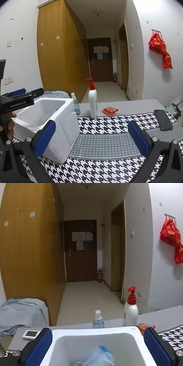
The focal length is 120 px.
For this image, determine the depth of the point at (43, 248).

1.34 m

What's the depth of the point at (106, 220) in this frame?

3.14 m

Estimate the real-world distance between the point at (41, 294) and the point at (106, 220).

2.74 m

the depth at the point at (12, 268)?

1.19 m

Along the viewing direction, how far away is the point at (49, 229)?

1.65 m

dist the point at (12, 268) to the point at (43, 248)?

0.44 m

Please tell me the depth of the point at (59, 202) as seen from the camera.

2.51 m

Give the depth of the point at (94, 230) relative to the camera.

3.69 m

